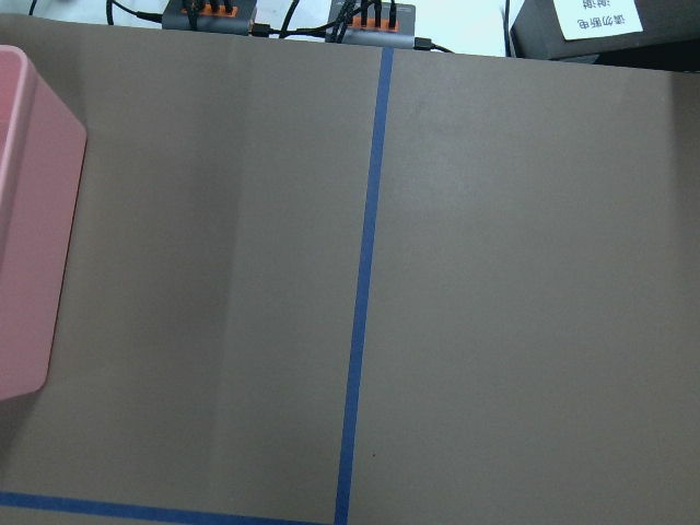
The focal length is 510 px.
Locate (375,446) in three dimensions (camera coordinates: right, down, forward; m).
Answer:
(0.019, 0.143, 0.388)

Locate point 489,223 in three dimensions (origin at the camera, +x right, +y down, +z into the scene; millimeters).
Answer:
(115, -31, 422)

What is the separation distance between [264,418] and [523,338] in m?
0.214

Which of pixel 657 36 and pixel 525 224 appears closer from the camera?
pixel 525 224

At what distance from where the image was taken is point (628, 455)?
1.275 ft

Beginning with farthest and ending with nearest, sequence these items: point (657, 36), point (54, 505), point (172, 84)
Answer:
point (657, 36)
point (172, 84)
point (54, 505)

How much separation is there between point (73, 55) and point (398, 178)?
12.14 inches

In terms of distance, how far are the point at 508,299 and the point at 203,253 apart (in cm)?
25.1

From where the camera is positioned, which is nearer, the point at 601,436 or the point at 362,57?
the point at 601,436

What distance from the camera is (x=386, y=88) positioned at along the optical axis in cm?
44.4

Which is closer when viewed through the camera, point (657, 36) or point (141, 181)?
point (141, 181)

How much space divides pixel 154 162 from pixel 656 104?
439mm

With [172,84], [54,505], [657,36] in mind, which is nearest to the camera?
[54,505]

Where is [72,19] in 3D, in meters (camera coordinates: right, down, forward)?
(-0.317, -0.275, 0.572)

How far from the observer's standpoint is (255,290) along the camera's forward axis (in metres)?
0.409

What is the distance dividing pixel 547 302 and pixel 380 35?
32.3cm

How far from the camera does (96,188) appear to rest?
42.4cm

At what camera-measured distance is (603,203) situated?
0.426m

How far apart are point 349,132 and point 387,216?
8.1 cm

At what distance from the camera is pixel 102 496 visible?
37.9 centimetres

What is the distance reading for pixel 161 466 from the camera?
1.258 feet

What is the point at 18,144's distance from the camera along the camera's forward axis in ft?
1.085

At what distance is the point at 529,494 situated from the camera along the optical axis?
1.255 feet
